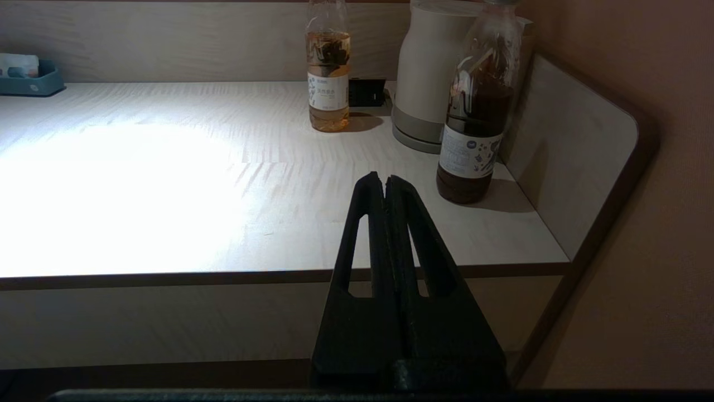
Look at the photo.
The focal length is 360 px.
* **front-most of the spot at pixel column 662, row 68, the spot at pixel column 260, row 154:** the spot at pixel column 662, row 68
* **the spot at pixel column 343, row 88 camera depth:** 21.5 in
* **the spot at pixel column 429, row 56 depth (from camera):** 18.3 in
